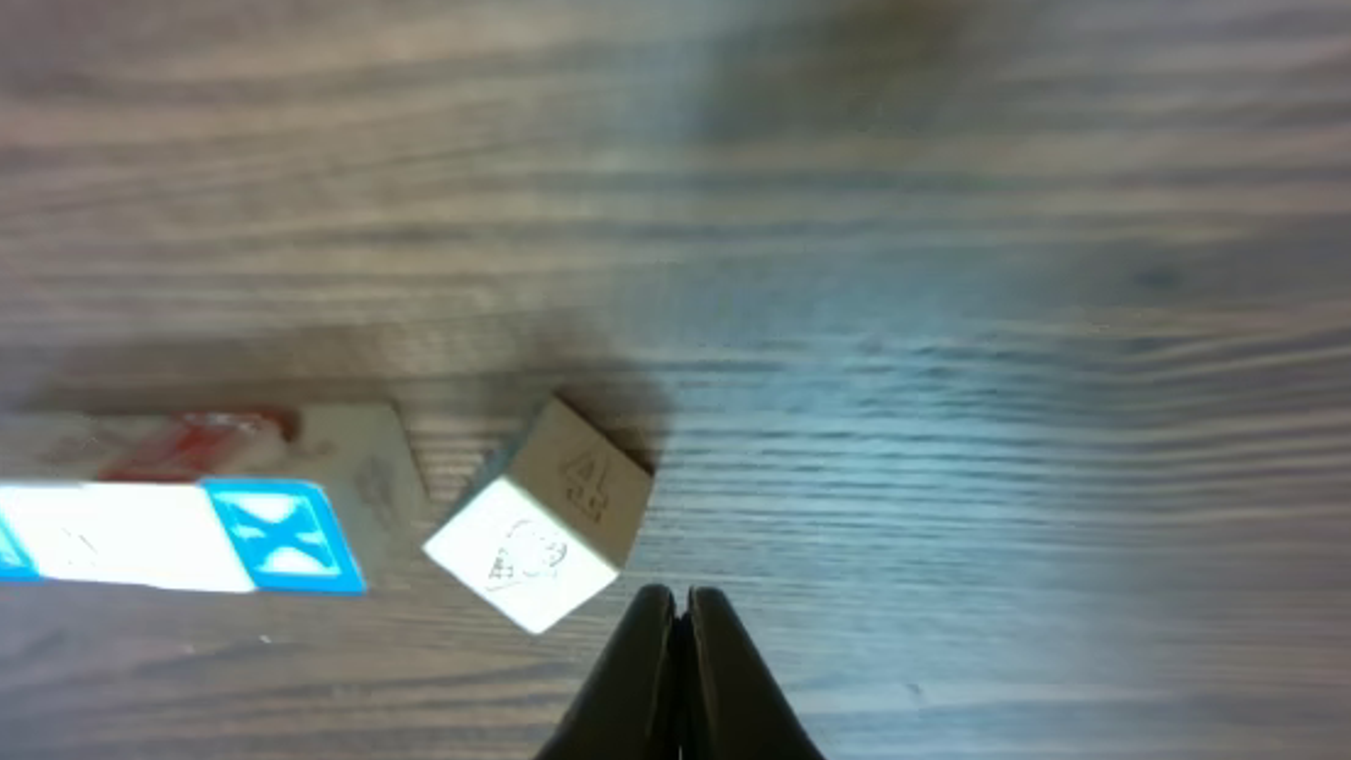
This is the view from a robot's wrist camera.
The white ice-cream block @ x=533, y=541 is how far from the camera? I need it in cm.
That's 15.0 cm.

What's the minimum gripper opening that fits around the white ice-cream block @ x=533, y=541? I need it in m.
Looks like 0.031 m.

